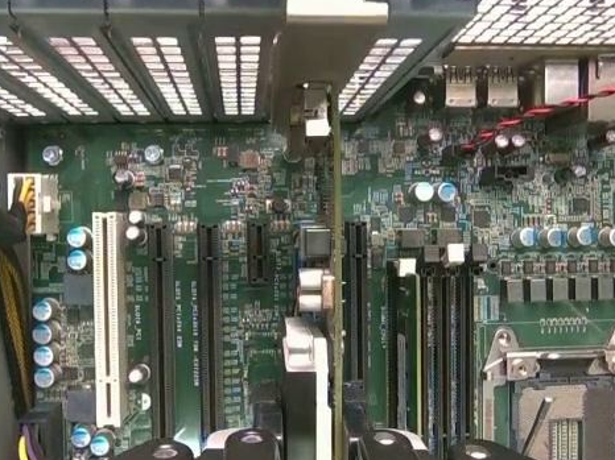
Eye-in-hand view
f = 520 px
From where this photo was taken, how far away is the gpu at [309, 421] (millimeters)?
132

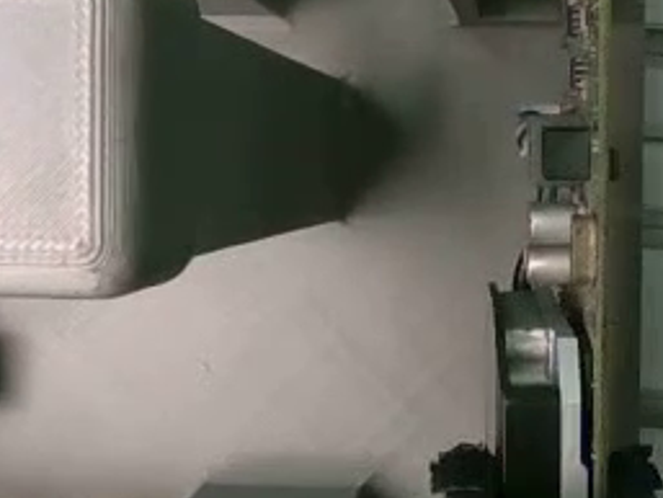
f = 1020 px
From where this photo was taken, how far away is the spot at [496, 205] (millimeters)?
219

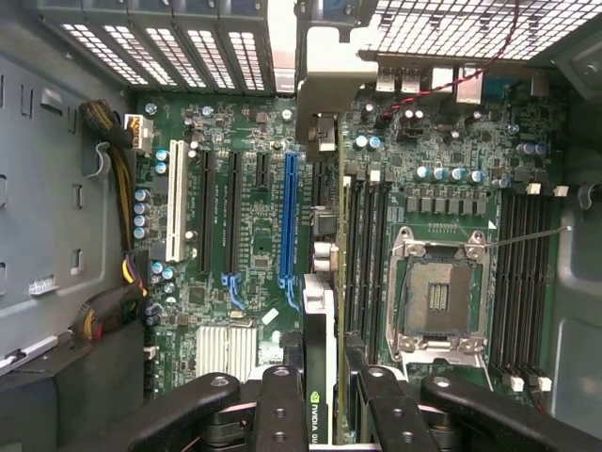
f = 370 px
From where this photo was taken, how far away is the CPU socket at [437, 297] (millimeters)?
280

